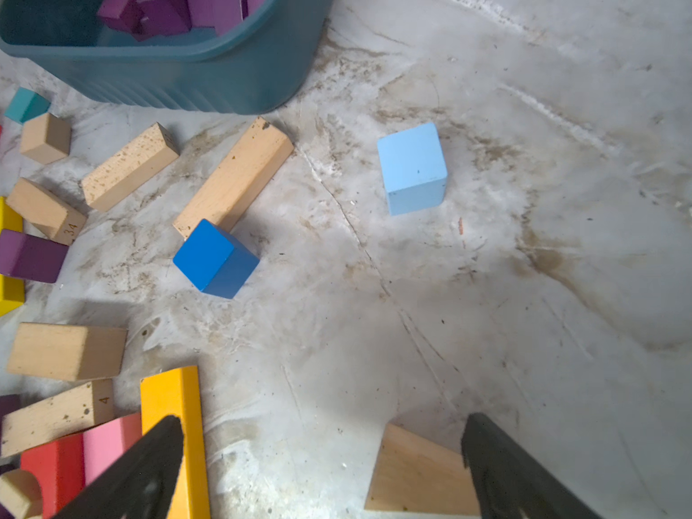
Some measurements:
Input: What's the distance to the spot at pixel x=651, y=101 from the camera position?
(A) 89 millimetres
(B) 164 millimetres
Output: B
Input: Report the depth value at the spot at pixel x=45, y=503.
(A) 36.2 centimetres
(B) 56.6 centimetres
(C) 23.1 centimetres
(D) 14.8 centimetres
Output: D
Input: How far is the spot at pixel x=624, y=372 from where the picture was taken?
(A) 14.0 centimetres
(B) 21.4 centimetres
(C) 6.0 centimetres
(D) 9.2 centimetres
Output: A
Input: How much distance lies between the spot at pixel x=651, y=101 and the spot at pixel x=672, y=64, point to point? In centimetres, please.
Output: 2.2 centimetres
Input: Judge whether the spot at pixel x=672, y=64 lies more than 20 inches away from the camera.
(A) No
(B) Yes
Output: A
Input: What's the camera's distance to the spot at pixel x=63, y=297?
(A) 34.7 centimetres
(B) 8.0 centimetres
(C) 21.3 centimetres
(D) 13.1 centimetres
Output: C
